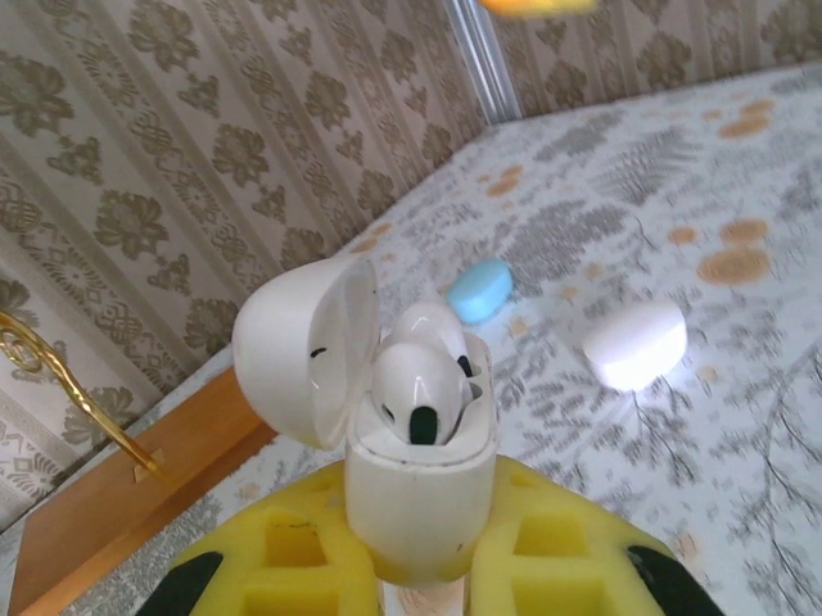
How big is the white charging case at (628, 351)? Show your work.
True size ≈ 5.6 cm
Edge pixels: (594, 374), (683, 316)
Apparent size = sqrt((683 - 594)^2 + (374 - 316)^2) = 106 px
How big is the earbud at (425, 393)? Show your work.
True size ≈ 1.4 cm
Edge pixels: (371, 393), (470, 393)
Apparent size = 470 - 371 = 99 px
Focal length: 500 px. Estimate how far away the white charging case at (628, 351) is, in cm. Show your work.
Depth = focal length * true size / apparent size = 500 * 5.6 / 106 = 26.4 cm
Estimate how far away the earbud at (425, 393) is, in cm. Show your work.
Depth = focal length * true size / apparent size = 500 * 1.4 / 99 = 7.1 cm
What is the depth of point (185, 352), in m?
0.55
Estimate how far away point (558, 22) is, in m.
0.69
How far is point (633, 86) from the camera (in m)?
0.68
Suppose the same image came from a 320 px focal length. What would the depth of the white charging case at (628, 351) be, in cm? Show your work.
Depth = focal length * true size / apparent size = 320 * 5.6 / 106 = 16.9 cm
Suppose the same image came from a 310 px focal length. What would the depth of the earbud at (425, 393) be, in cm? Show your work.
Depth = focal length * true size / apparent size = 310 * 1.4 / 99 = 4.4 cm
